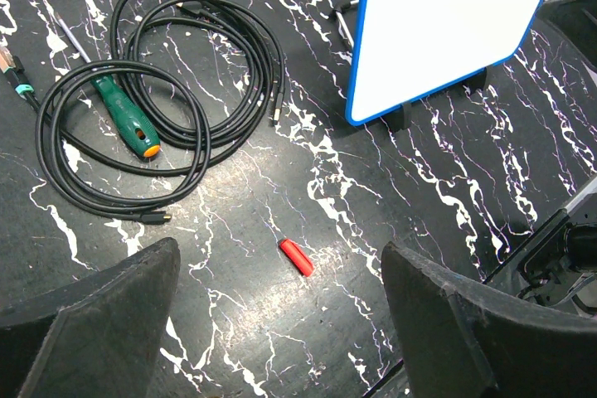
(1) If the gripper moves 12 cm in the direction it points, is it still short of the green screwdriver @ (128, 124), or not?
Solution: yes
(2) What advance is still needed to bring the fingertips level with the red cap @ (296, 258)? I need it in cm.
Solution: approximately 10.3 cm
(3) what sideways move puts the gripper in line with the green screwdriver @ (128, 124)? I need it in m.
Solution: 0.134 m left
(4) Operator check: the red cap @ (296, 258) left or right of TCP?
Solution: right
